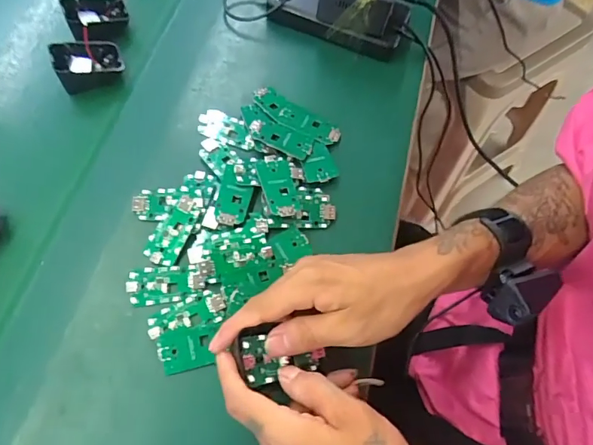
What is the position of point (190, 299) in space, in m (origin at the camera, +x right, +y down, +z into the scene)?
(-0.091, 0.066, 0.379)

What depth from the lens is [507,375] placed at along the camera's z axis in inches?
16.72

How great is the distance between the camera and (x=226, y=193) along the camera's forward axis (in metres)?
0.412

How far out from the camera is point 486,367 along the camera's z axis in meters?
0.437

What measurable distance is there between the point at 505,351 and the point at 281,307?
0.257m

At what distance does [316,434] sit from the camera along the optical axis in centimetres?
26.0

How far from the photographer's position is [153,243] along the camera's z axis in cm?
39.5

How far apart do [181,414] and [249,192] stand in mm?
197

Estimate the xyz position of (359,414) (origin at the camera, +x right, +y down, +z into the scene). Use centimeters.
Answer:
(3.7, 11.6, 27.5)

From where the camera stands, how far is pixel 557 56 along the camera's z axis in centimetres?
91.1

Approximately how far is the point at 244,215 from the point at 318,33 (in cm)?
24.8

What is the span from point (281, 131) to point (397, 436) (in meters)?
0.291

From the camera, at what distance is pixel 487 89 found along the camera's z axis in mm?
881

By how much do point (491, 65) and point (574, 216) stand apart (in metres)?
0.575

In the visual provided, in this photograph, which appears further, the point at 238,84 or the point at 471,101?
the point at 471,101

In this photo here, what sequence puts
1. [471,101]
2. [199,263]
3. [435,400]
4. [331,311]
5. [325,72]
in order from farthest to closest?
[471,101]
[325,72]
[435,400]
[199,263]
[331,311]

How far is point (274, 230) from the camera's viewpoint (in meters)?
0.412

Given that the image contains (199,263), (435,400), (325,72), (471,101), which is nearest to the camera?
(199,263)

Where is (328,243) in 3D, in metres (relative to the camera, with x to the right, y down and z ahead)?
(0.030, 0.020, 0.423)

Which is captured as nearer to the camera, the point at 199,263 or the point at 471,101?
the point at 199,263

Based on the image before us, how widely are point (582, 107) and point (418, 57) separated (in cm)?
18.1

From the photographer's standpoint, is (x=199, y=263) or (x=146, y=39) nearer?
(x=199, y=263)

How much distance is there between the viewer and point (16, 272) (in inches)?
15.73
